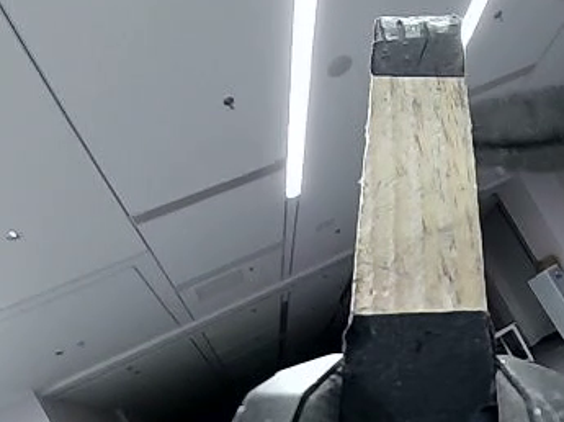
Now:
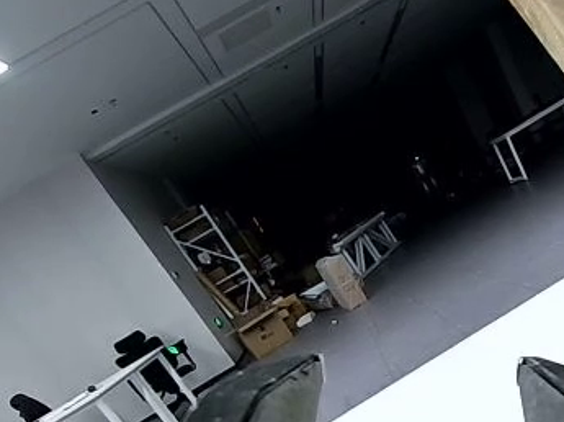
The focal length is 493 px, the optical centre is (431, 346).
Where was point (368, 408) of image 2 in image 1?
out of view
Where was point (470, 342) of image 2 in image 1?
out of view
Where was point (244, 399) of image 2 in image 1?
on the gripper
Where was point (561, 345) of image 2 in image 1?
out of view
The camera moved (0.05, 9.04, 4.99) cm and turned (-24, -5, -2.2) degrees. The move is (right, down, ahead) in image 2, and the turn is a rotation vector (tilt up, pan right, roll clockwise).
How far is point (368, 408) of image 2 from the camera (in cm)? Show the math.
Match in image 1: out of view, so can't triangulate
Estimated depth ≈ 49.6 cm
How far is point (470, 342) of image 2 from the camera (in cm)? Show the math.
Match in image 1: out of view, so can't triangulate
Estimated depth ≈ 51.2 cm
